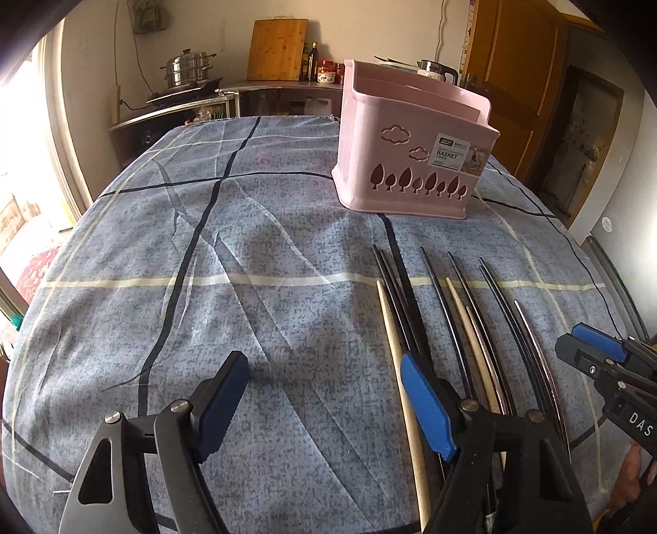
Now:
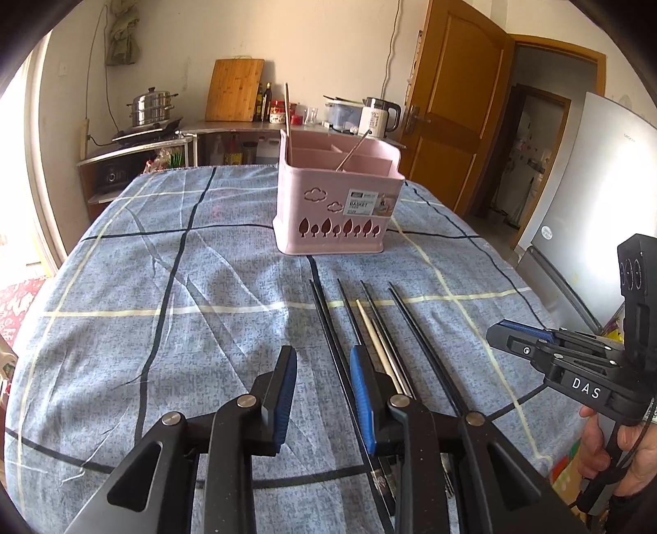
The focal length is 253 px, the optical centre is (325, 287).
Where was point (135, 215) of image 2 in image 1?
[161, 166]
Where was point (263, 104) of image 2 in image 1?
[309, 63]
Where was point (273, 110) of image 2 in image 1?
[321, 69]
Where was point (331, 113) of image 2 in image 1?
hidden
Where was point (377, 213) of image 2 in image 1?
[466, 169]
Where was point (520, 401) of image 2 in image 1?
[598, 422]
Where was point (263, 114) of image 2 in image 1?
[309, 73]
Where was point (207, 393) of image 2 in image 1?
hidden
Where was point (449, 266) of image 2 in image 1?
[536, 247]
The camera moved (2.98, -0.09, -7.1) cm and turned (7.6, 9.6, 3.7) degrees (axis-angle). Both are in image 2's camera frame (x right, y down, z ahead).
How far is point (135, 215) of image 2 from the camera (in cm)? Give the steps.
Match in image 1: (161, 166)
Lens distortion: too large to triangulate
Depth by eye ~ 32.3 cm
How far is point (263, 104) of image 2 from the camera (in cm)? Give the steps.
Match in image 1: (309, 63)
Lens distortion: too large to triangulate
Depth by eye ~ 121.2 cm
